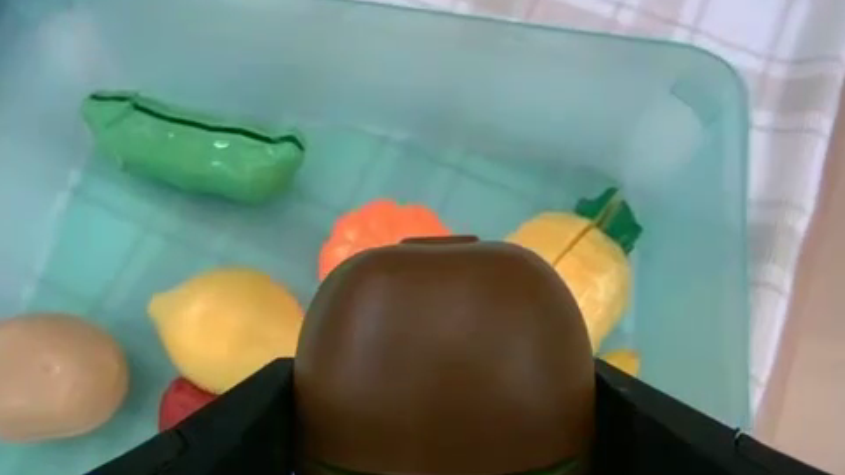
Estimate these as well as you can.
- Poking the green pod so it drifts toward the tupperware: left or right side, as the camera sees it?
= left
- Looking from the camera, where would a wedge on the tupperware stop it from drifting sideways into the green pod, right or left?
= left
